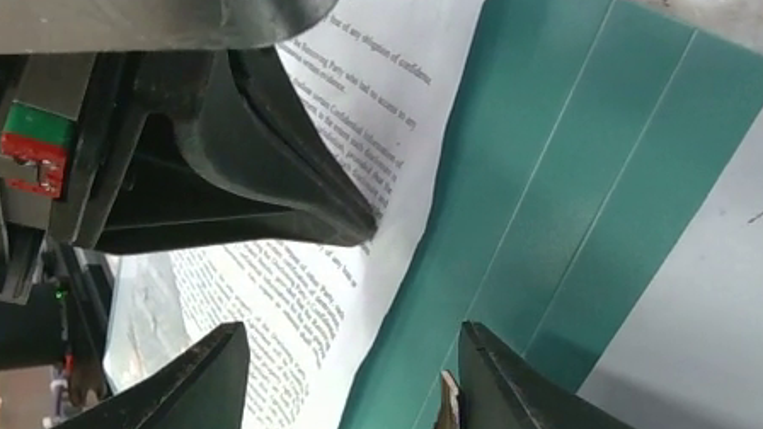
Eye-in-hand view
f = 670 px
> Relative to the gripper, how far over to the left or right is the teal folder near (x=561, y=145), in centimeters? No need to be exact. Reply in plain English. If it isn't there, say "skip".
Roughly 5 cm right for the teal folder near (x=561, y=145).
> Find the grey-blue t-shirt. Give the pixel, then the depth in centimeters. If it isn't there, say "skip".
skip
